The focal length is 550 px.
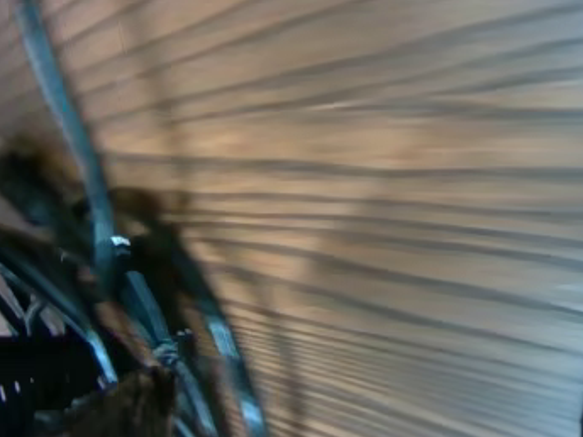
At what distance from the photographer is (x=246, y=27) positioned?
112mm

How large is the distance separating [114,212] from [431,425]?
4.49 inches

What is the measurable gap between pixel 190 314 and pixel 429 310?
88 mm

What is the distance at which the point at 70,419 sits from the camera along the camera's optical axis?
7.7 centimetres

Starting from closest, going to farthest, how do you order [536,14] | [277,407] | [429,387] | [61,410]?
[536,14]
[429,387]
[277,407]
[61,410]

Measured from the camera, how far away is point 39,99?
0.601 feet

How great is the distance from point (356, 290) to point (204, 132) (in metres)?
0.052

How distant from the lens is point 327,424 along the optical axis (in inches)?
5.87

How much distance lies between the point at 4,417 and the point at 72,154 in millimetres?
95

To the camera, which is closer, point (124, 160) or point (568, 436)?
point (568, 436)

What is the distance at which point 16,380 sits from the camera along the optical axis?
8.26 inches

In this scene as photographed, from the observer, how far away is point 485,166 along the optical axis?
88mm

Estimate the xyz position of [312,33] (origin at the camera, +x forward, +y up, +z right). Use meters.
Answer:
(0.101, 0.034, 0.004)

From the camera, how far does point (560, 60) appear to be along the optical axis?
0.239ft

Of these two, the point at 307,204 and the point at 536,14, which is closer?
the point at 536,14

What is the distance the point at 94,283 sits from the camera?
0.190 m

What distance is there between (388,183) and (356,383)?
0.183 ft

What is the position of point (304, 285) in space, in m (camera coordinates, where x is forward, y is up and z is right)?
(0.132, -0.016, 0.004)

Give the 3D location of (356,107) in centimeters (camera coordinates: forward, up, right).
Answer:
(10.1, 2.1, 1.2)

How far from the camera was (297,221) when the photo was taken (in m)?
0.125

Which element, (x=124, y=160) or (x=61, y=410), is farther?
(x=61, y=410)

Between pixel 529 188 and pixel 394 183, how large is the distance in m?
0.026

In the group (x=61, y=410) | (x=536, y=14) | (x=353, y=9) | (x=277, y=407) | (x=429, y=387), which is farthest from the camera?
(x=61, y=410)
